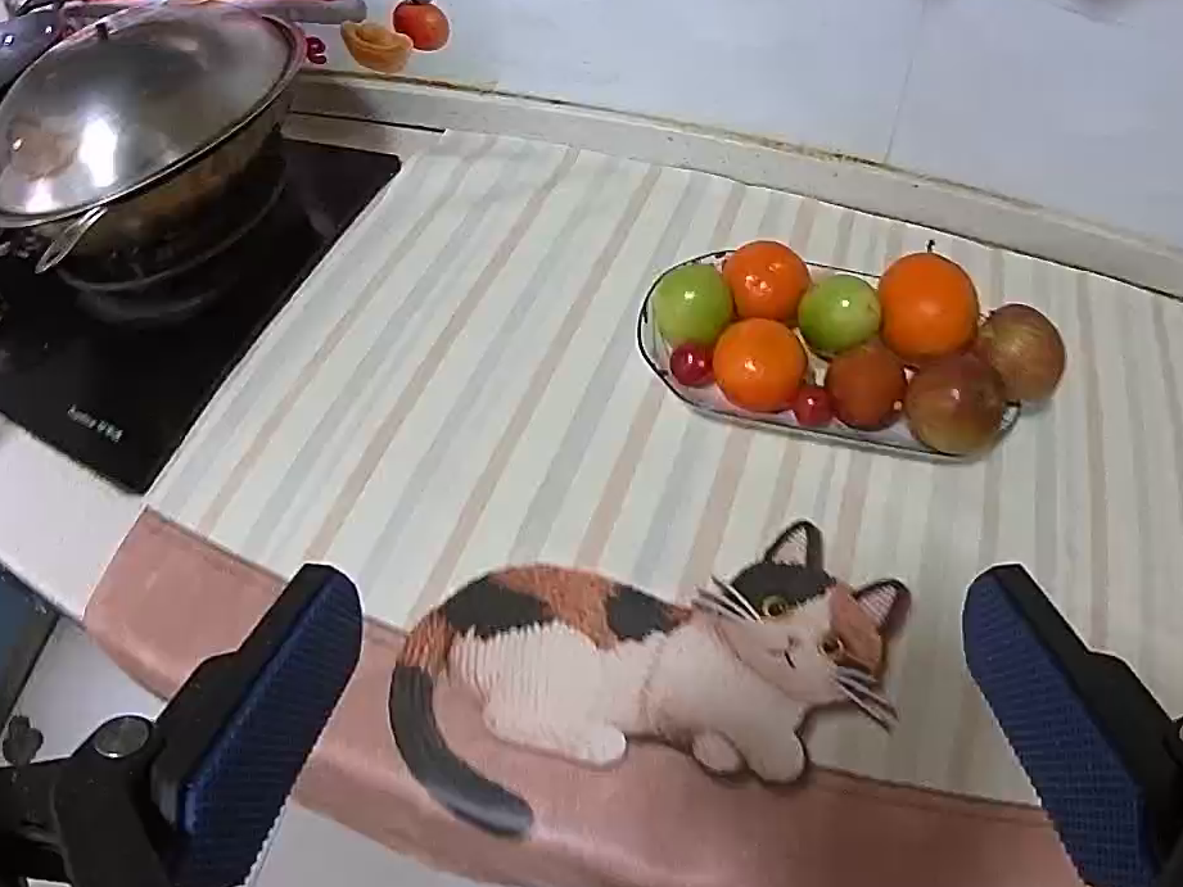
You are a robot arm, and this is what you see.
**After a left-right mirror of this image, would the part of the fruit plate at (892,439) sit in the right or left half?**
left

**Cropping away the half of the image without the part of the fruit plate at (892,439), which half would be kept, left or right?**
right

